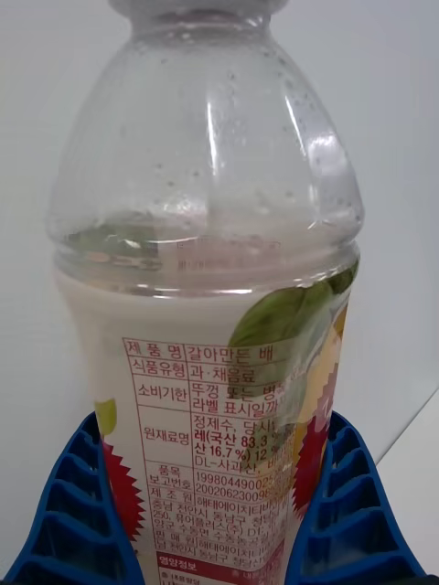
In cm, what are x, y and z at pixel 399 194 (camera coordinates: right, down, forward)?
(20.2, -11.2, 39.8)

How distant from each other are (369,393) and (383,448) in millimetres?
122

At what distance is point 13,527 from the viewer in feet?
0.609

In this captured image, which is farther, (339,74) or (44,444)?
(339,74)

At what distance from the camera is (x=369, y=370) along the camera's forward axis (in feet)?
1.397

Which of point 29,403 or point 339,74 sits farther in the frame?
point 339,74

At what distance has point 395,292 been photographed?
0.430m

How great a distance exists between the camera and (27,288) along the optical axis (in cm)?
17.6

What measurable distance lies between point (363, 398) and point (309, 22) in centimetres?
38.6

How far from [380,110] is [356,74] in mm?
50

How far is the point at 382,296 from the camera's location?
414mm

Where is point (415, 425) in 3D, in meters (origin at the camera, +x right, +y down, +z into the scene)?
(0.310, 0.206, 0.559)

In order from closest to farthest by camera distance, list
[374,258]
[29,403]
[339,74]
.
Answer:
[29,403] → [339,74] → [374,258]

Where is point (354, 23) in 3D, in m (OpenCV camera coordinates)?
(0.118, -0.235, 0.308)

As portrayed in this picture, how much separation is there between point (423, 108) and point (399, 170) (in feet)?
0.249

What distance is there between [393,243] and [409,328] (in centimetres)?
13.2

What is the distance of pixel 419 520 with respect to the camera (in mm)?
432

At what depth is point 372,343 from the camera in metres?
0.420

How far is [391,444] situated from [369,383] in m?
0.156

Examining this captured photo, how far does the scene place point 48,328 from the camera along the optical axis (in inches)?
7.24

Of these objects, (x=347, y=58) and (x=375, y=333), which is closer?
(x=347, y=58)

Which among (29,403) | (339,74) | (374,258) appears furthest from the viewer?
(374,258)

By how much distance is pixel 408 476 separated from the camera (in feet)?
1.612
